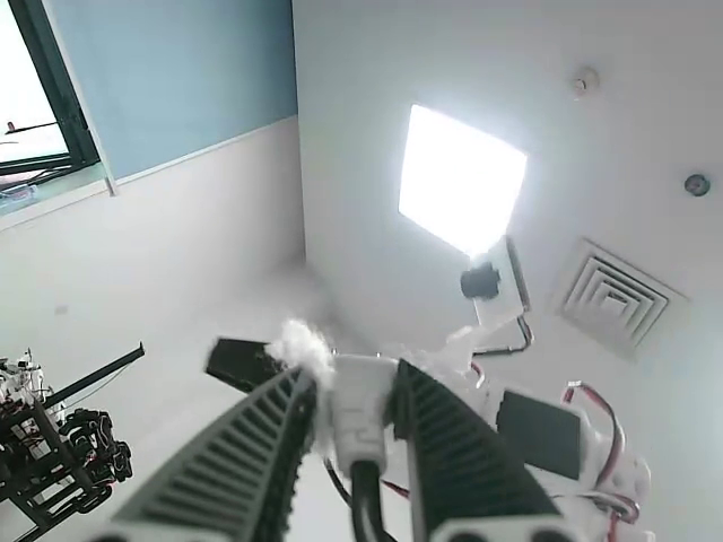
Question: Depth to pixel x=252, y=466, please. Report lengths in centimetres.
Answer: 9.1 cm

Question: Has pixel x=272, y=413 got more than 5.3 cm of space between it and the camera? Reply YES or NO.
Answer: YES

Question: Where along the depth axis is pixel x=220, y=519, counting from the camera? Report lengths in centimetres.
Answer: 8.2 cm

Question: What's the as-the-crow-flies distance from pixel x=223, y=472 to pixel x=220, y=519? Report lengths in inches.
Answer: 0.3 in

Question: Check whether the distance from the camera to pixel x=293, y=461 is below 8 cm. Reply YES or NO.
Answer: NO

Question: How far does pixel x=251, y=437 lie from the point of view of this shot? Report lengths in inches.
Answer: 3.8 in

